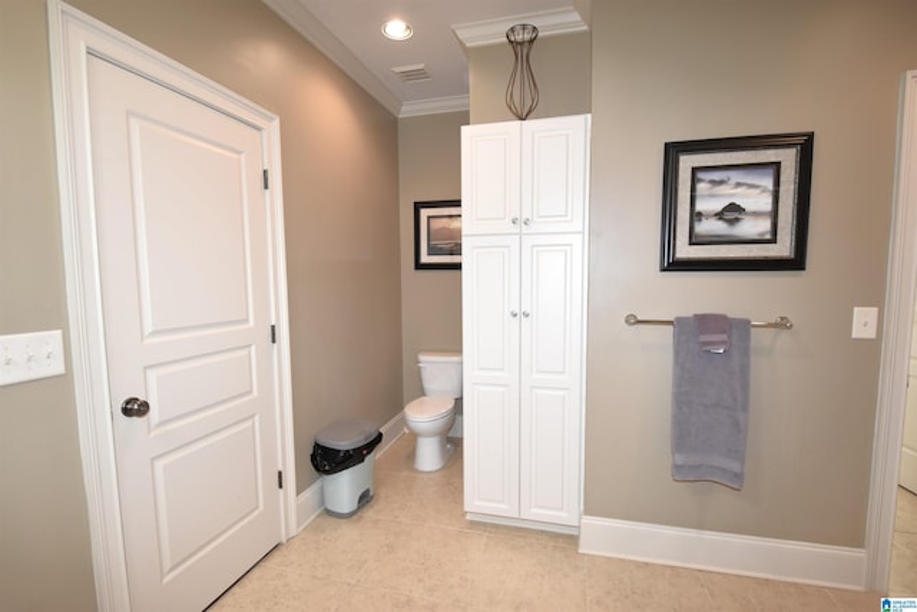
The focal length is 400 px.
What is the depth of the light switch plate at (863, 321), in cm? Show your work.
Endpoints: (864, 306), (864, 339)
Real size ≈ 13.7 cm
Apparent size = 339 − 306 = 33 px
Depth = focal length × real size / apparent size = 400 × 13.7 / 33 = 166.1 cm
